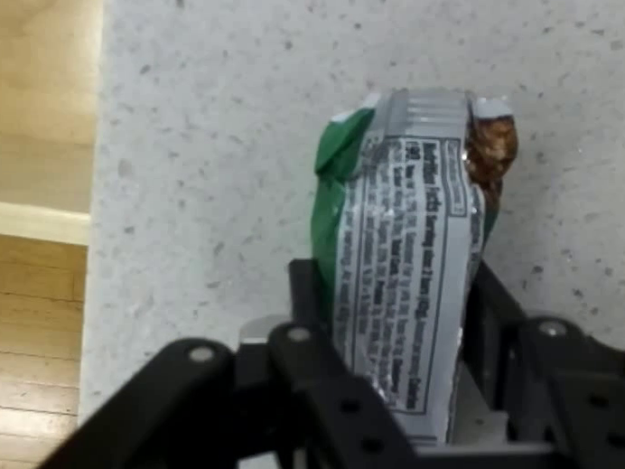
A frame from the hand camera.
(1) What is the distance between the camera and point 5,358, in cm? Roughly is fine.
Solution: 112 centimetres
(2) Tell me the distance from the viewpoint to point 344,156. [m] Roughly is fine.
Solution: 0.15 metres
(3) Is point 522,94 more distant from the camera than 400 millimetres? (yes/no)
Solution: No
